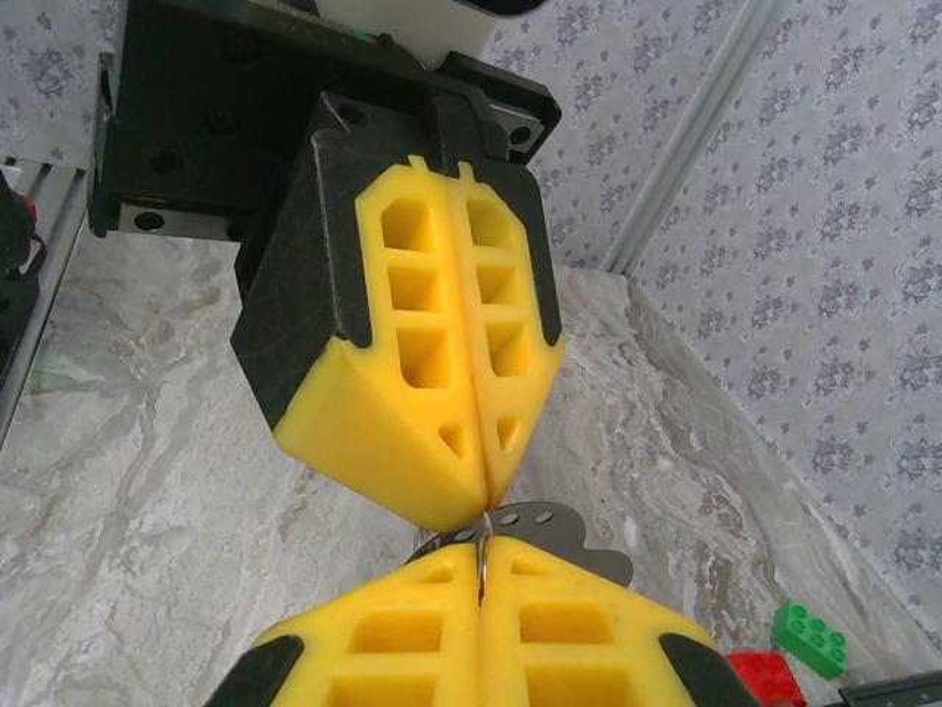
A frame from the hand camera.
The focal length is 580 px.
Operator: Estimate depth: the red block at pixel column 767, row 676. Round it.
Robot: 40 cm
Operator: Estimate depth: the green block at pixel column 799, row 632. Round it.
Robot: 44 cm
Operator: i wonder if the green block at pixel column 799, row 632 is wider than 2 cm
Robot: yep
